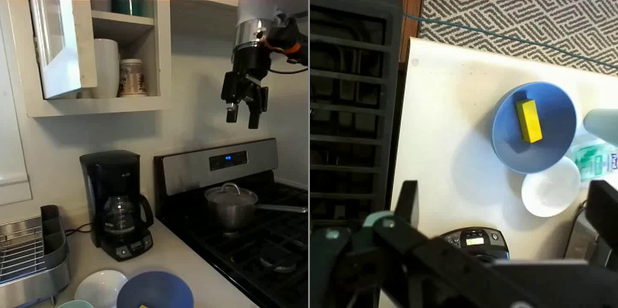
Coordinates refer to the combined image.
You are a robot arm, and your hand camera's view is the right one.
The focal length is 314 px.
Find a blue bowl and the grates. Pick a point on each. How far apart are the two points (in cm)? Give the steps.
Blue bowl: pixel (553, 128), depth ≈ 57.4 cm
Grates: pixel (348, 166), depth ≈ 52.7 cm
Difference across the image ≈ 36.7 cm
Depth difference = 57.4 - 52.7 = 4.7 cm
Straight-line distance = √(difference across the image² + depth difference²) = √(36.7² + 4.7²) = 37.0 cm
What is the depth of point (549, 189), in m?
0.630
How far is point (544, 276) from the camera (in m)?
0.092
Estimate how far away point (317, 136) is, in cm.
49.2
